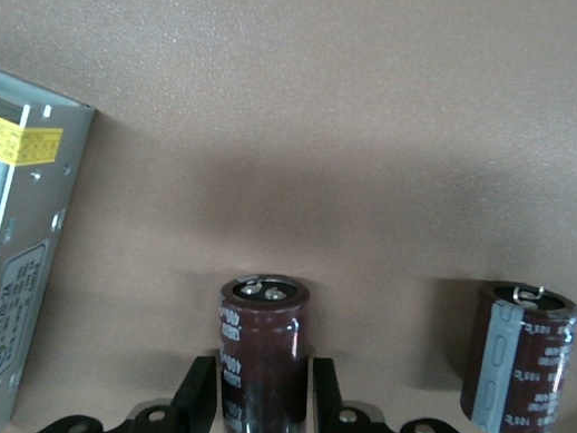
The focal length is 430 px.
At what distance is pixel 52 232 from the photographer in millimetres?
144

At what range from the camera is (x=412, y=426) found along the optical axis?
10.9 centimetres

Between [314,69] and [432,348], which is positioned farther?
[432,348]

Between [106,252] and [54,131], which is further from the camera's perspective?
[106,252]

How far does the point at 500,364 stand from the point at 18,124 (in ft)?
0.51

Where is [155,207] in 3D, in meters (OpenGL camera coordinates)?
(-0.046, 0.003, -0.149)

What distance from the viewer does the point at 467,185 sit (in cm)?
14.9

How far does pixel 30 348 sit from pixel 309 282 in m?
0.11

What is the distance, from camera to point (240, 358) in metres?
0.13

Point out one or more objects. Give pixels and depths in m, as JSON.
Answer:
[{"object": "dark brown electrolytic capacitor", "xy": [265, 373], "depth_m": 0.131}]

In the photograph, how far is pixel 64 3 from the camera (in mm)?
136

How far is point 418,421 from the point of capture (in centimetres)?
11.1

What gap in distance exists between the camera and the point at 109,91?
14.1 cm

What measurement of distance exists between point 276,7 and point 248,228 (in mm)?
72

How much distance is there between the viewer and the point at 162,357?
0.16 metres

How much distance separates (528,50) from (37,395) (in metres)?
0.22

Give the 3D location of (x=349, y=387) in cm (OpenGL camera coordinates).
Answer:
(2.4, -6.7, -16.5)
